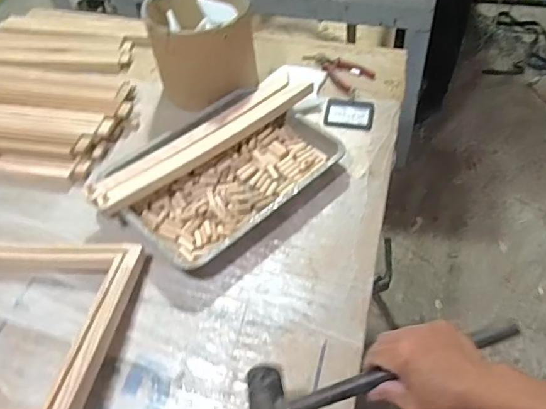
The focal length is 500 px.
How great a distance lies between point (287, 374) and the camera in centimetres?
73.2

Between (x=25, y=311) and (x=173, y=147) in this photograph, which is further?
(x=173, y=147)

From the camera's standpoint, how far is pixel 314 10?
1.469m

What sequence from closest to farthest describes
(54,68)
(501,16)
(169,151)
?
(169,151) < (54,68) < (501,16)

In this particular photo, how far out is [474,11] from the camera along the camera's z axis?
8.234ft

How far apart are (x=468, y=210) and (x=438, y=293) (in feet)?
1.272

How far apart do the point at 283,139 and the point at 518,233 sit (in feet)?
3.825

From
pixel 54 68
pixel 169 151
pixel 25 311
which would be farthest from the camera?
pixel 54 68

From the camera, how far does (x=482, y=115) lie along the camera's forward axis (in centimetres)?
212.2

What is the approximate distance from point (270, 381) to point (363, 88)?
0.723 m

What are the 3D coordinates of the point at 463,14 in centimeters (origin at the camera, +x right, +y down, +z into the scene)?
(69.4, -69.1, 175.0)

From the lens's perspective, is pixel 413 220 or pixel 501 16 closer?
pixel 413 220

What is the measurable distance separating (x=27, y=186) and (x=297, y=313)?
557mm

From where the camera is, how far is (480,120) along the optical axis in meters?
2.106

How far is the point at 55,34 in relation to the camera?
50.63 inches

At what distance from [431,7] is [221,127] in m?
0.845

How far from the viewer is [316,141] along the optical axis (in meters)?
0.997

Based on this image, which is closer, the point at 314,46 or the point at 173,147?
the point at 173,147

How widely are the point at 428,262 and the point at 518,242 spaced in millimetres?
350

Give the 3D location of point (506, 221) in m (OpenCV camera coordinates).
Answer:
(0.864, 0.064, 1.791)

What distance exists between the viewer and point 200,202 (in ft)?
3.027

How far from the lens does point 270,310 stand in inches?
31.35

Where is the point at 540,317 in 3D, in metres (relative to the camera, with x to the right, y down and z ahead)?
(0.874, 0.371, 1.573)
